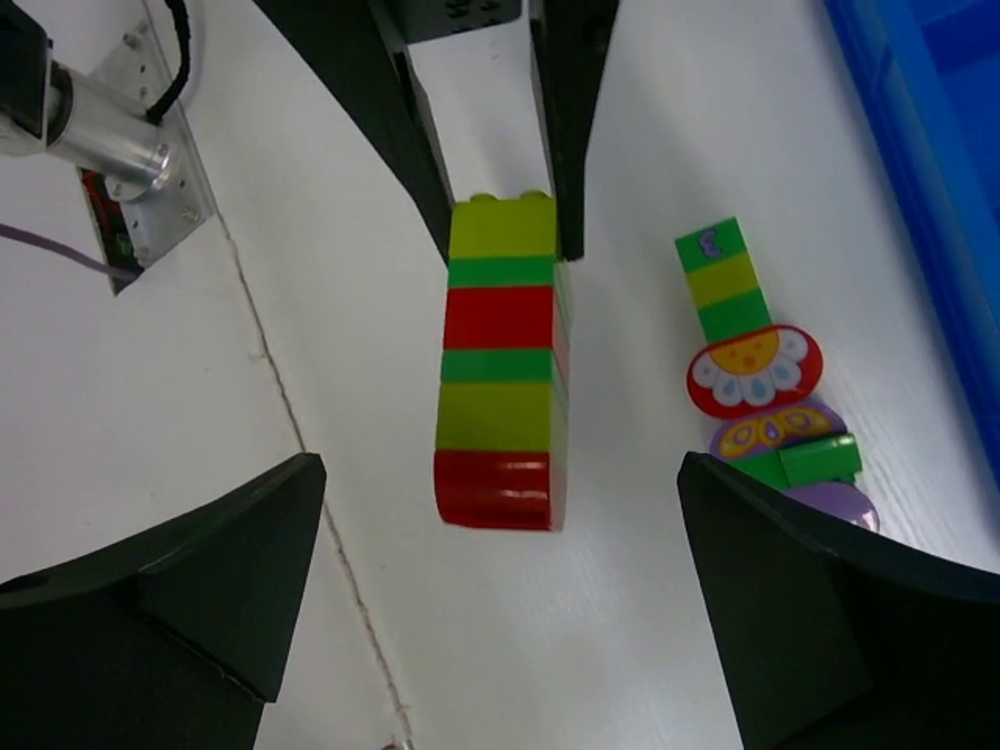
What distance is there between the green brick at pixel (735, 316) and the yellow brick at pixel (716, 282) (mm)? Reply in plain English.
Measured point to point, the green brick at pixel (735, 316) and the yellow brick at pixel (716, 282) are 20 millimetres apart.
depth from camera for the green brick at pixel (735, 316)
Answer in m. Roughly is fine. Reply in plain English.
The green brick at pixel (735, 316) is at a depth of 0.30 metres.
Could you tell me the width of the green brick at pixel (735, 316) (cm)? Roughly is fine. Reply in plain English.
The green brick at pixel (735, 316) measures 2 centimetres across.
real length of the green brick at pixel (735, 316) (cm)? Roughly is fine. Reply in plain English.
The longest side of the green brick at pixel (735, 316) is approximately 3 centimetres.
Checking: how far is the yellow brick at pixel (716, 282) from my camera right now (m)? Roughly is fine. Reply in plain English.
The yellow brick at pixel (716, 282) is at a depth of 0.31 metres.
